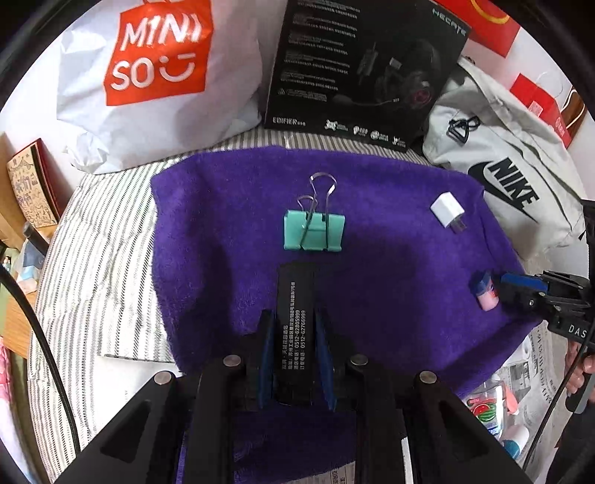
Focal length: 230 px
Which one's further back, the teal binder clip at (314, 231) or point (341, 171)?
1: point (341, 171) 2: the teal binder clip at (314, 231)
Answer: 1: point (341, 171)
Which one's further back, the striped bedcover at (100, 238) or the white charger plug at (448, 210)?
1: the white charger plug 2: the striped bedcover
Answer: 1: the white charger plug
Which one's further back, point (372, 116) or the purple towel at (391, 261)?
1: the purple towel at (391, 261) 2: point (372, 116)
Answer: 2: point (372, 116)
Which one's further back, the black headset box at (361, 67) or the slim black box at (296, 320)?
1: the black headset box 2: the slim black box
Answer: 1: the black headset box
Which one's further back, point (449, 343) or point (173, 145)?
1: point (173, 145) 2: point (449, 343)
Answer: 1: point (173, 145)
